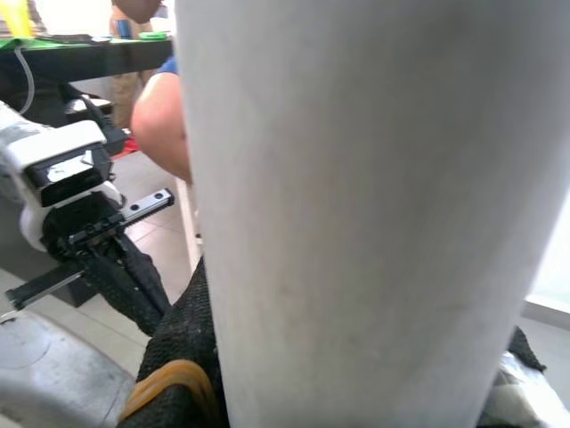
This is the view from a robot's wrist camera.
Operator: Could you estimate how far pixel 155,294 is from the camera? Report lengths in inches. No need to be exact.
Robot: Roughly 8 inches
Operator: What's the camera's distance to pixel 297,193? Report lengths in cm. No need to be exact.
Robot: Roughly 5 centimetres
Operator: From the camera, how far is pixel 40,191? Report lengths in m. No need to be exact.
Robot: Roughly 0.20 metres
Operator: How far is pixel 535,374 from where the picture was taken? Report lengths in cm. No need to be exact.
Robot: Roughly 6 centimetres
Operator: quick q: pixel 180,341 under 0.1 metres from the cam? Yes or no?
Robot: Yes
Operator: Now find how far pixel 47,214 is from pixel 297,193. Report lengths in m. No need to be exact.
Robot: Roughly 0.23 metres
